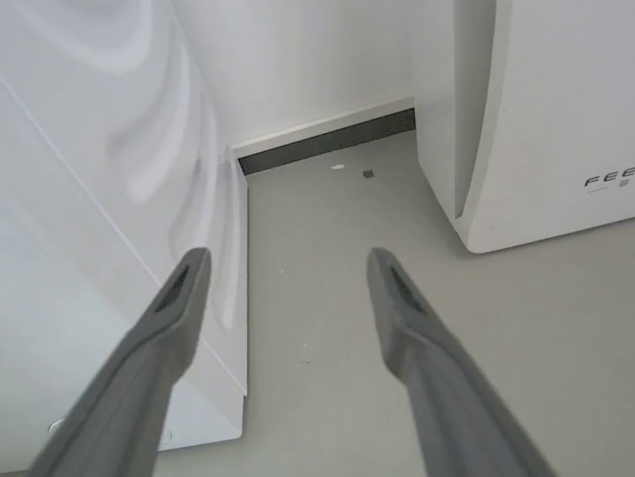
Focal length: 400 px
From where the picture was taken, the surface at (194, 26) is about 0.586 meters away.
From where the picture was taken, the surface at (172, 75) is about 0.468 meters away.
From where the picture was taken, the surface at (10, 240) is about 0.183 meters away.
From where the picture was taken, the surface at (14, 90) is about 0.188 meters away.
From where the picture was taken, the surface at (575, 57) is about 0.326 meters away.
From where the picture was taken, the surface at (585, 67) is about 0.333 meters away.
